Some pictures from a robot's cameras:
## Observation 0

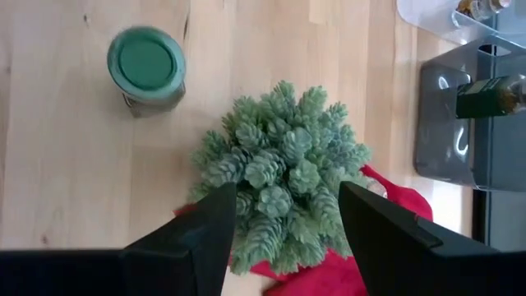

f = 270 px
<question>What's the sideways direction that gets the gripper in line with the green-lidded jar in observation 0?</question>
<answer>left</answer>
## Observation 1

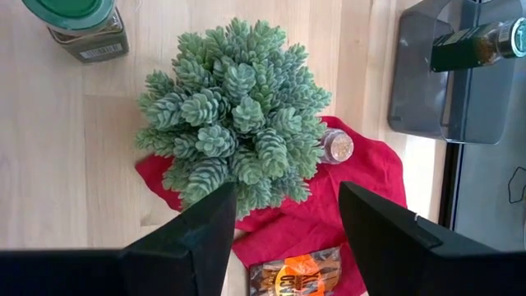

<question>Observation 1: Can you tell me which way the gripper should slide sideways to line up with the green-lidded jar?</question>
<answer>right</answer>
